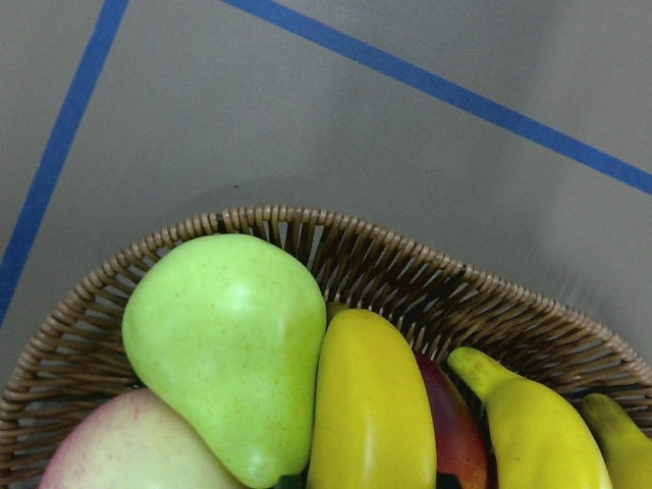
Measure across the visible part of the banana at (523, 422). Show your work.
Real size ~ 3.3 cm
Endpoints: (490, 436), (569, 403)
Apparent size = sqrt((569 - 490)**2 + (436 - 403)**2) = 86 px
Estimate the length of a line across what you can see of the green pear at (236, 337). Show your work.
Real size ~ 7.6 cm
Endpoints: (161, 260), (312, 414)
Apparent size = sqrt((312 - 161)**2 + (414 - 260)**2) = 216 px
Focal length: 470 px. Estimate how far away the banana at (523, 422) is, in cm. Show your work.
Depth = focal length * real size / apparent size = 470 * 3.3 / 86 = 18.0 cm
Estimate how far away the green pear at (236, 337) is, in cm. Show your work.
Depth = focal length * real size / apparent size = 470 * 7.6 / 216 = 16.5 cm
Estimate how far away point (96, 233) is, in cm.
22.2
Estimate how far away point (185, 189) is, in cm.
22.6
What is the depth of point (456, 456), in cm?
17.7
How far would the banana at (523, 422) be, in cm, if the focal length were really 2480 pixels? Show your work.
Depth = focal length * real size / apparent size = 2480 * 3.3 / 86 = 95.2 cm
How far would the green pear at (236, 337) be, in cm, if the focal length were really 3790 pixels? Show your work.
Depth = focal length * real size / apparent size = 3790 * 7.6 / 216 = 133.4 cm
